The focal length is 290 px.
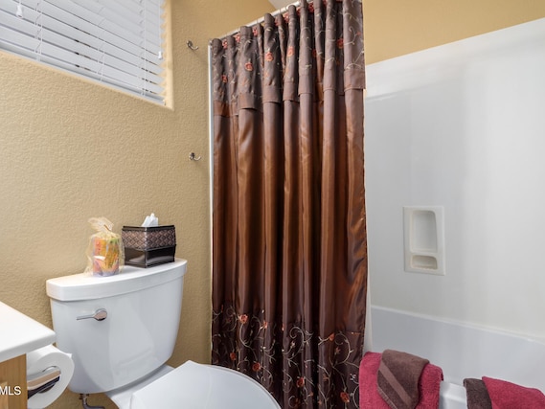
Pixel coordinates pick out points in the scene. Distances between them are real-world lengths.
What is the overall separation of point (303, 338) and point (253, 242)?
0.46 meters

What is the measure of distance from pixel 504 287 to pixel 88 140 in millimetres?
2042

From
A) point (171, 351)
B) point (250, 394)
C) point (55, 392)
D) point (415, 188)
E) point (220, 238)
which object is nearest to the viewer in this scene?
point (55, 392)

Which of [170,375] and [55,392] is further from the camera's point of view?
[170,375]

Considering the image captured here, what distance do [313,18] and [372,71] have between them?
0.80 m

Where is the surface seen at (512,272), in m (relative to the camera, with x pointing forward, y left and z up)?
(1.53, -1.22, -0.35)

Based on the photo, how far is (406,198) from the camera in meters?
1.76

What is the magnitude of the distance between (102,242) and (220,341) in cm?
83

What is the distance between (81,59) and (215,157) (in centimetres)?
66

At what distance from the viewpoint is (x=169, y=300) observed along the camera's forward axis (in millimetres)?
1052

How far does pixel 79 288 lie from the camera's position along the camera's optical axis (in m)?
0.81

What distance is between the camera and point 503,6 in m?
1.53

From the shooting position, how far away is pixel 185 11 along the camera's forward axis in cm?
136

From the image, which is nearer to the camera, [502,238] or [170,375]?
[170,375]

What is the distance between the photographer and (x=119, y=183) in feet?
3.63

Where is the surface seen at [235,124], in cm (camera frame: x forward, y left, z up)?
(139, 18, 39)

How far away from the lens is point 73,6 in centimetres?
98

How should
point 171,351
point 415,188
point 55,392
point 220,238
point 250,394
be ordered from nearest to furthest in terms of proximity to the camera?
point 55,392, point 250,394, point 171,351, point 220,238, point 415,188

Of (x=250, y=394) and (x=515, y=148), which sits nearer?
(x=250, y=394)

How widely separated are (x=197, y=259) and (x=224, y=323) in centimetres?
35

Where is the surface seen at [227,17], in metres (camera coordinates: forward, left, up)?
(1.61, 0.25, 1.05)

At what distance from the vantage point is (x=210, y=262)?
4.96 ft

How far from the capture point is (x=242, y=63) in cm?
133
